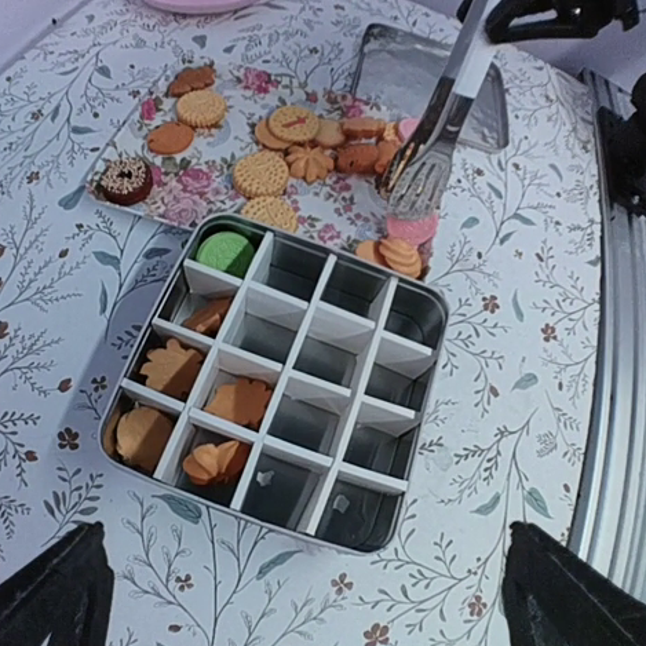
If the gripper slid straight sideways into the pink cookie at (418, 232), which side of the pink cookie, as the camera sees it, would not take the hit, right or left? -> right
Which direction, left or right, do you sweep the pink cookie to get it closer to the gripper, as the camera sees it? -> left
